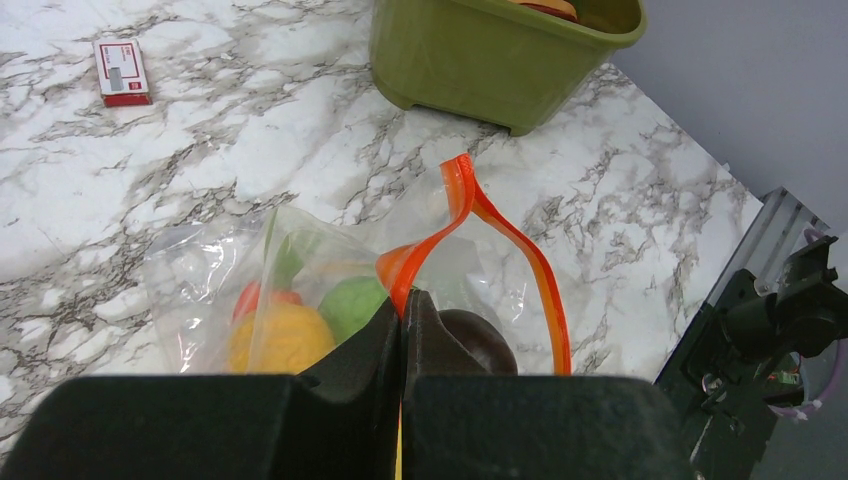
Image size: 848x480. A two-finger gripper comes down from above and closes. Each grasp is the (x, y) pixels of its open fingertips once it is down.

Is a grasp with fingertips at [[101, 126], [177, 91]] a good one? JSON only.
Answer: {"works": false, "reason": "slips"}

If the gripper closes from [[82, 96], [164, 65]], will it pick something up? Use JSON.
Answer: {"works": true}

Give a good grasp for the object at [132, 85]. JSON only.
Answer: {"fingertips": [[87, 78], [158, 75]]}

